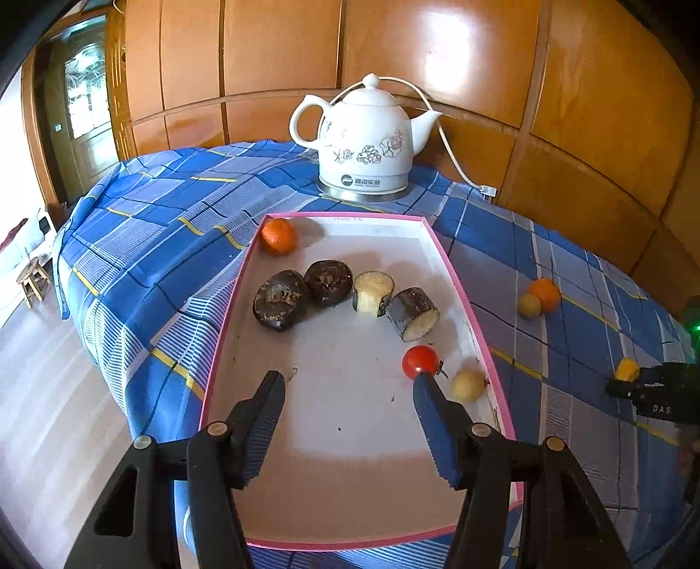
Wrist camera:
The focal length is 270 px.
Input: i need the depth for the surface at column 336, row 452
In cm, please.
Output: 14.9
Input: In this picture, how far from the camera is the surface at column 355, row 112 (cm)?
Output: 30.2
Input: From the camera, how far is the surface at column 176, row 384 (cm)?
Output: 17.2
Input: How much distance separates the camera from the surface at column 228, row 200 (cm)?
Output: 35.6
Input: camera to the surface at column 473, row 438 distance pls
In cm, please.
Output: 6.9
